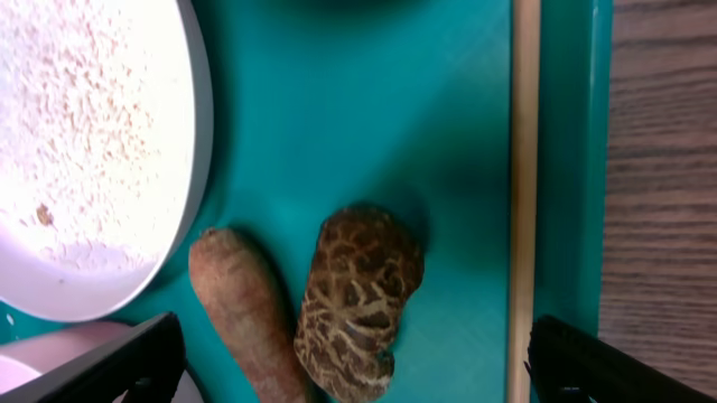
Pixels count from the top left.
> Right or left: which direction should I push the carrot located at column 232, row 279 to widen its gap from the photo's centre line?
left
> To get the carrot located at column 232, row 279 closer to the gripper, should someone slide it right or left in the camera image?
right
